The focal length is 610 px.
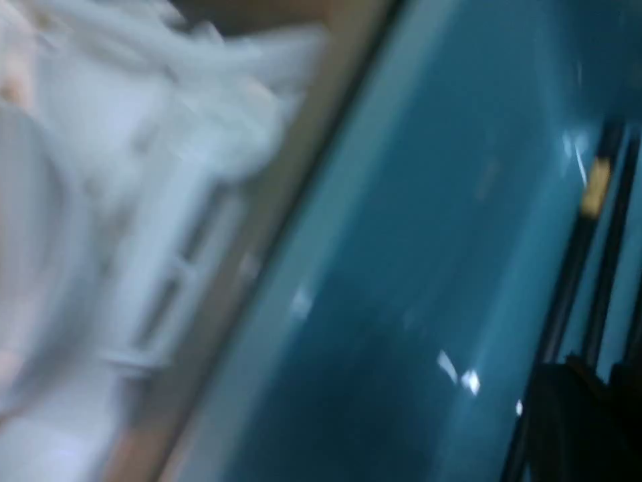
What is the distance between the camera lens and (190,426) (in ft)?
0.489

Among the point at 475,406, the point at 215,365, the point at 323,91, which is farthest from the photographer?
the point at 475,406

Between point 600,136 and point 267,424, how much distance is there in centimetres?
15.4

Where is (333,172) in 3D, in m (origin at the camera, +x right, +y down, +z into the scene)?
(0.003, -0.018, 0.157)

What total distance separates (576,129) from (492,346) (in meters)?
0.085

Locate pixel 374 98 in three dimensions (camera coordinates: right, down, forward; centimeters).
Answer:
(1.4, -3.9, 16.4)

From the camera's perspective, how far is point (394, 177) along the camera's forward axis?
160mm

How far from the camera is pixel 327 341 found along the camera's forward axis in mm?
155

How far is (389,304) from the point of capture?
0.169 m

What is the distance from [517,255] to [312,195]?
0.090m

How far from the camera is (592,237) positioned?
0.201 meters

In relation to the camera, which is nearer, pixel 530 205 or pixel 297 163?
pixel 297 163

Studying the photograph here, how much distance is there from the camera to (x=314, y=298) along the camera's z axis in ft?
0.482

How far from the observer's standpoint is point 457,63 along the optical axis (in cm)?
16.8

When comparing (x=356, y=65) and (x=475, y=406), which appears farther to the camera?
(x=475, y=406)

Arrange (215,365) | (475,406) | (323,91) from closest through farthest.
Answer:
(215,365) → (323,91) → (475,406)

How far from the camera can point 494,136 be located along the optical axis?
18.9cm

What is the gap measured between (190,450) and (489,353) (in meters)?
0.106

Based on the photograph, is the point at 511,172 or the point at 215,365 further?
the point at 511,172

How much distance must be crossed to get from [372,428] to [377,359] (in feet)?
0.070

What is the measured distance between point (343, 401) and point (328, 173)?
2.41 inches

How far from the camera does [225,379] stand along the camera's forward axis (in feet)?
0.488

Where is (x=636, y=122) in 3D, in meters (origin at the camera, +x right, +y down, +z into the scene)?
(0.110, -0.041, 0.206)
